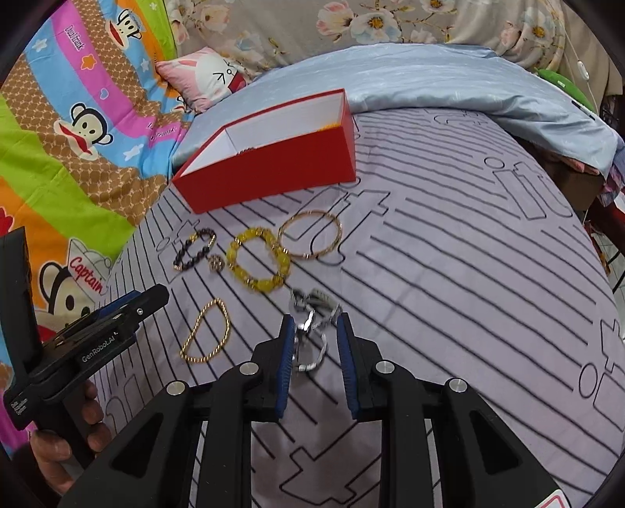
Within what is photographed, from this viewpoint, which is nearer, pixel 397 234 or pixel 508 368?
pixel 508 368

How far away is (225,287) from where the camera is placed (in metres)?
0.215

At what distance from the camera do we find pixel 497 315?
124mm

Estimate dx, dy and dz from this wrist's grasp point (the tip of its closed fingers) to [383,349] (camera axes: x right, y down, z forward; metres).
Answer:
(0.042, 0.018, 0.012)

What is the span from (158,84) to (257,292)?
1.048 metres

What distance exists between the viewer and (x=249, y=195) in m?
0.281

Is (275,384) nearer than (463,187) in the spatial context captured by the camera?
Yes

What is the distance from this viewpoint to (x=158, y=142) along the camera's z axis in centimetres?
51.9

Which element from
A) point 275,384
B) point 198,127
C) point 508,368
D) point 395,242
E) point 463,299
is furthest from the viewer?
point 198,127

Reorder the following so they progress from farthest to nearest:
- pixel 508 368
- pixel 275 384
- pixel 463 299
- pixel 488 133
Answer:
pixel 488 133, pixel 463 299, pixel 508 368, pixel 275 384

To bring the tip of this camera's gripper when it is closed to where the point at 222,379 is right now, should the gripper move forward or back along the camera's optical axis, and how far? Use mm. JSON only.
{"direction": "back", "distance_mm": 60}

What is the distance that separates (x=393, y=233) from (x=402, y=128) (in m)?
0.208

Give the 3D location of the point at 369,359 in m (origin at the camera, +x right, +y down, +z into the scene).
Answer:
(0.021, 0.036, 0.084)

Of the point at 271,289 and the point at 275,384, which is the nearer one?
the point at 275,384

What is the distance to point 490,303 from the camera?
13.0 centimetres

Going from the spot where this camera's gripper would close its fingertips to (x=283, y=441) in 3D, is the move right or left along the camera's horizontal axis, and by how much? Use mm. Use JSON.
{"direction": "left", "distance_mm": 20}

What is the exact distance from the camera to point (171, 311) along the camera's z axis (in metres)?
0.219

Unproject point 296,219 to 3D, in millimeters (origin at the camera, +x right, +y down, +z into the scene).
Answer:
(-17, -44, 239)

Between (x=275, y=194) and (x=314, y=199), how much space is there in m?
0.056

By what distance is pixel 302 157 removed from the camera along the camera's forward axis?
0.230 metres

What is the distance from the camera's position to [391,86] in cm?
35.4

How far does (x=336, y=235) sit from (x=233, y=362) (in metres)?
0.136

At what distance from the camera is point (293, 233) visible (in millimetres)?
229

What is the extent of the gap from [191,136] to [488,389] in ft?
2.484

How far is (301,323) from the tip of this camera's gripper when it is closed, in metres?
0.036

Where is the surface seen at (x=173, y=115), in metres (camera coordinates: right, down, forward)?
(-0.486, -0.511, 0.619)

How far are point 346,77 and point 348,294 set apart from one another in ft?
1.944
